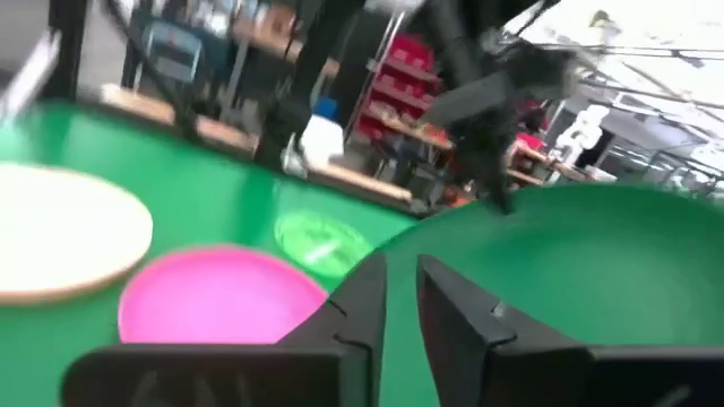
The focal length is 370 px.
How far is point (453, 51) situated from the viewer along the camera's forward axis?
0.32 metres

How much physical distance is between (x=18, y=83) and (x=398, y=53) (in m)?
3.60

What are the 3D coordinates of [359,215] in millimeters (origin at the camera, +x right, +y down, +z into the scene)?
(-10, 20, 724)

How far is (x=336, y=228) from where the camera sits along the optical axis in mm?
615

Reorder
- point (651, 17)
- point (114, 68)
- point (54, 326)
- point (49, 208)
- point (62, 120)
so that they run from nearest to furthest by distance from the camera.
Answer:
point (54, 326)
point (49, 208)
point (62, 120)
point (114, 68)
point (651, 17)

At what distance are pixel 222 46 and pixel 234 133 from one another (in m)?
1.96

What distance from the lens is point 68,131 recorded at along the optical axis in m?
0.55

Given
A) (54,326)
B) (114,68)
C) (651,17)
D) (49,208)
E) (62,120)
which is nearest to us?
(54,326)

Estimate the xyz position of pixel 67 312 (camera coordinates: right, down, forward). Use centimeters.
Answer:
(-23.7, 8.6, 29.1)

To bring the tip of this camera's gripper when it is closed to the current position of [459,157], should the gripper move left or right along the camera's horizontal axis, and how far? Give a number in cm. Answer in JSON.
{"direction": "right", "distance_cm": 7.3}

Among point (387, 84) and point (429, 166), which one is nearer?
point (429, 166)

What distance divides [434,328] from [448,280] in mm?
12

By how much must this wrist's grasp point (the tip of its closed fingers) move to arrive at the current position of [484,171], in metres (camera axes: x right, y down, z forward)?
(0.092, -0.047, 0.203)

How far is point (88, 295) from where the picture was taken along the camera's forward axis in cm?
31.3

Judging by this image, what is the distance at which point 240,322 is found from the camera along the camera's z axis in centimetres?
34.9

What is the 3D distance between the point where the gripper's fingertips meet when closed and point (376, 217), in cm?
63.9

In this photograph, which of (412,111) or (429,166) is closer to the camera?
(429,166)

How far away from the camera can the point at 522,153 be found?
3.53 meters

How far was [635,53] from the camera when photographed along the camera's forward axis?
3858 millimetres

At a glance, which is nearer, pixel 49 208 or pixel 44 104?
pixel 49 208

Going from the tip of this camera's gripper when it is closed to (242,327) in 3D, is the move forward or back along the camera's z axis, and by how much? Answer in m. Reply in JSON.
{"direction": "forward", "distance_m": 0.236}

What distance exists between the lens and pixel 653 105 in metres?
3.93

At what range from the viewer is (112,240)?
0.37 metres

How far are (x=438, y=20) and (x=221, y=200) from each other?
0.40 meters

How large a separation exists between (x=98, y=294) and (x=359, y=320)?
0.35 m

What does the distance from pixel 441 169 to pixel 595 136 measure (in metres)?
1.40

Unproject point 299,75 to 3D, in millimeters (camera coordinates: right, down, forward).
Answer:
(-114, -228, 642)
